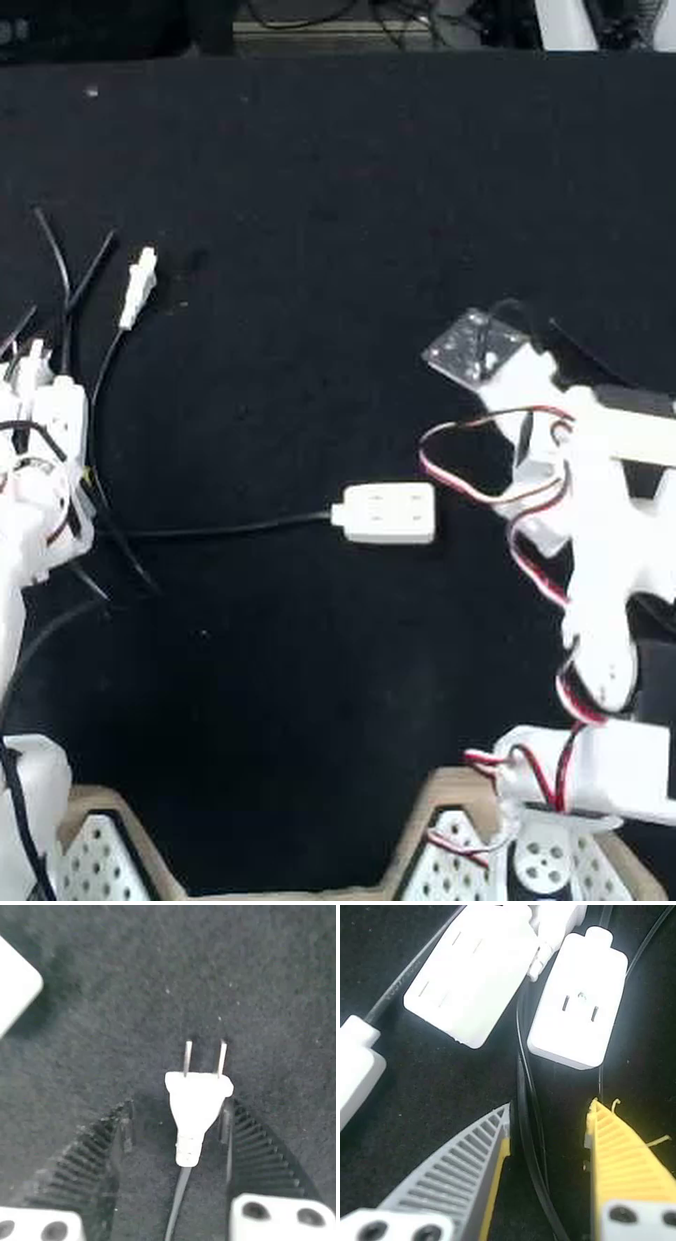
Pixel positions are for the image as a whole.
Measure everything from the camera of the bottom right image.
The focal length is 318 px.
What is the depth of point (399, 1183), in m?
0.133
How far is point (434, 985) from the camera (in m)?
0.118
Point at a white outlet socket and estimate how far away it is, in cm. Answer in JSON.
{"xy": [573, 995], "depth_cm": 12.6}
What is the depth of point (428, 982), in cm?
11.9
